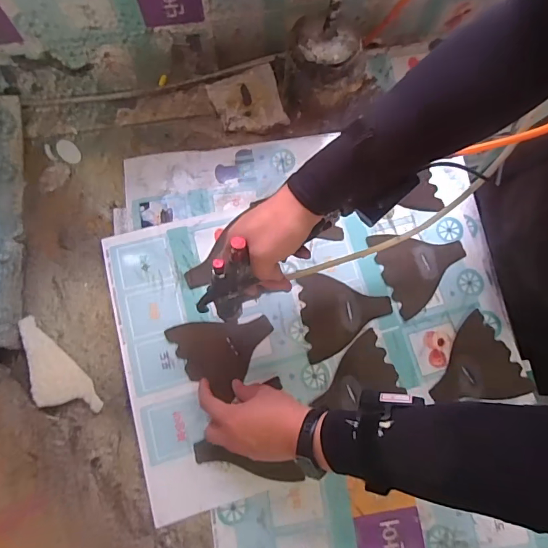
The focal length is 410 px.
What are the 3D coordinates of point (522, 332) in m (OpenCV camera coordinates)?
(0.345, 0.080, 0.576)

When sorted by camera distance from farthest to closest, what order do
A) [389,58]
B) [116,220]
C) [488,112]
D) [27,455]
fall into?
[389,58] → [116,220] → [27,455] → [488,112]

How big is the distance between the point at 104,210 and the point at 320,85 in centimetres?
35.9

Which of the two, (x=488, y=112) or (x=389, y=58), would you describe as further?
(x=389, y=58)

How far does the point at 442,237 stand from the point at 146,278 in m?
0.430

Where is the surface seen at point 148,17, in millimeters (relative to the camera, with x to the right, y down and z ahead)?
(-172, -352, 556)

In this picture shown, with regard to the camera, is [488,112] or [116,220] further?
[116,220]

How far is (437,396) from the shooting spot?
56.7 centimetres

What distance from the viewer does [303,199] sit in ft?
1.241

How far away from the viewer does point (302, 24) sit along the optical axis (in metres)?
0.541

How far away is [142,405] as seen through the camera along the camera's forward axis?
0.536 metres

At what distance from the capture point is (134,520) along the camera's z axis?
0.504m

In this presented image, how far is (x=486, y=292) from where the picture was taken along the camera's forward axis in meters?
0.591

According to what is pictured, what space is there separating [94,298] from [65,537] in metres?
0.282

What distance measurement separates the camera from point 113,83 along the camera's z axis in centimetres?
63.2

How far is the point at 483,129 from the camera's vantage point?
366mm

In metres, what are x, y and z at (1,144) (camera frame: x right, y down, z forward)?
(-0.400, -0.191, 0.603)

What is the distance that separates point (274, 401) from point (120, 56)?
1.773 ft

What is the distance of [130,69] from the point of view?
0.625 m

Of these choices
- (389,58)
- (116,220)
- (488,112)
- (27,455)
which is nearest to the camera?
(488,112)

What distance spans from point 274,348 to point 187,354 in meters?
0.117

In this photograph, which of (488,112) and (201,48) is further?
(201,48)

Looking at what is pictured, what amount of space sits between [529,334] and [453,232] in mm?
171
